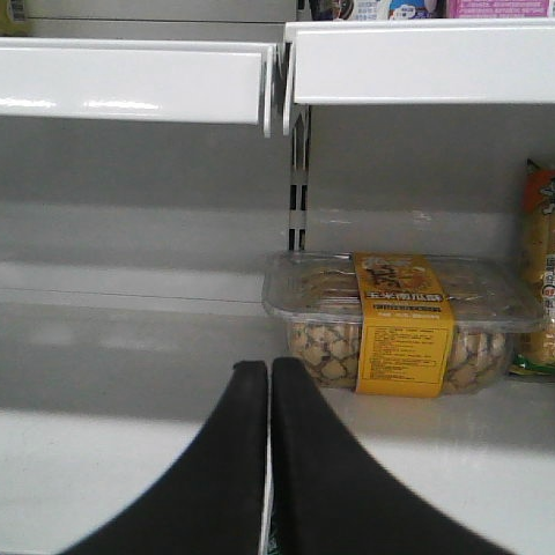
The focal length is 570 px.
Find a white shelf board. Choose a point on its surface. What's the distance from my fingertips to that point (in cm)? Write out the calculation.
Where the fingertips would meet: pixel (267, 401), depth: about 12.0 cm
White shelf board: pixel (47, 78), depth: about 23.7 cm
Ahead = object depth - fingertip depth = 23.7 - 12.0 = 11.7 cm
Right of the fingertips: about -9.0 cm
Down from the fingertips: about -10.5 cm
Straight-line distance = sqrt(ahead^2 + right^2 + down^2) = sqrt(11.7^2 + (-9.0)^2 + (-10.5)^2) = 18.1 cm
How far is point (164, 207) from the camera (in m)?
0.627
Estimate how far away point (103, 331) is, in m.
0.626
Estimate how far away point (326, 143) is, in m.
0.584
